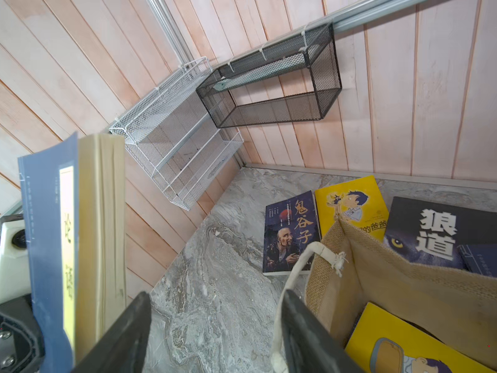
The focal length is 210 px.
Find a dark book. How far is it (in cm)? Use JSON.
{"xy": [289, 232], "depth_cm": 57.0}
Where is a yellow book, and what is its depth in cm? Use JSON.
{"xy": [398, 348], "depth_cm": 32.8}
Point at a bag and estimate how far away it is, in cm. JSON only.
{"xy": [415, 290], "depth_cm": 26.4}
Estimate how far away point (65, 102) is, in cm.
54.6
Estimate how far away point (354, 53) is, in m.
0.454
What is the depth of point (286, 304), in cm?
8.7
